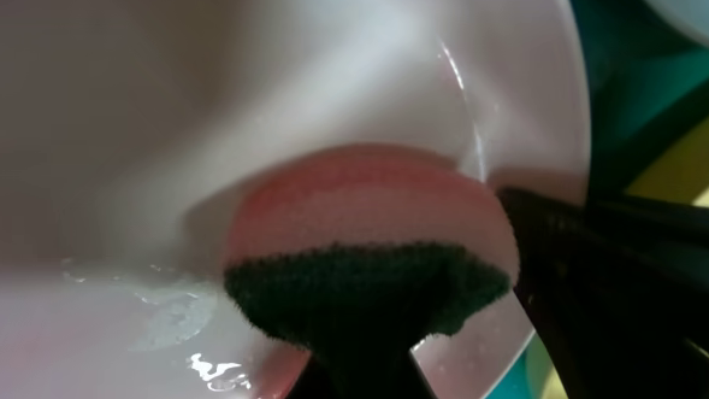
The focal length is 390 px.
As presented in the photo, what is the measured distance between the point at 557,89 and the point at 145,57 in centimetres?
8.3

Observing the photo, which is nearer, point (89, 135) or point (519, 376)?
point (89, 135)

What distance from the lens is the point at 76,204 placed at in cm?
7.1

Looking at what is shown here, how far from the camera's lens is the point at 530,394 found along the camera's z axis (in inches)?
6.77

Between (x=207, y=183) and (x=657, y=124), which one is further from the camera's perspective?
(x=657, y=124)

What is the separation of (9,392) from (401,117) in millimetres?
104

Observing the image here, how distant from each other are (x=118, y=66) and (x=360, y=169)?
0.045 m

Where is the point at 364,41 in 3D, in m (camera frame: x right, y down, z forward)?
(0.002, -0.029, 0.073)

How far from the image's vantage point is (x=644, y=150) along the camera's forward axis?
0.113m

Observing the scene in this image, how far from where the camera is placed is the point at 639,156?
114 mm

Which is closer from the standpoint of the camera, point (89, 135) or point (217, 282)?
point (89, 135)

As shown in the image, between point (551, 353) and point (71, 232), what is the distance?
0.343ft

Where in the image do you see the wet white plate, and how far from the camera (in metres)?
(214,93), 0.070 metres

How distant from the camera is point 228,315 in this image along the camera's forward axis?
0.305 feet

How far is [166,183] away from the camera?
0.075 m

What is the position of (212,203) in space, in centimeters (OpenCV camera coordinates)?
(-2.9, 0.1, 7.9)

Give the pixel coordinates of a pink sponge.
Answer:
(371, 201)

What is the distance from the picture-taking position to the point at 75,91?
6.3cm

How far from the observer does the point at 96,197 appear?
7.2 cm
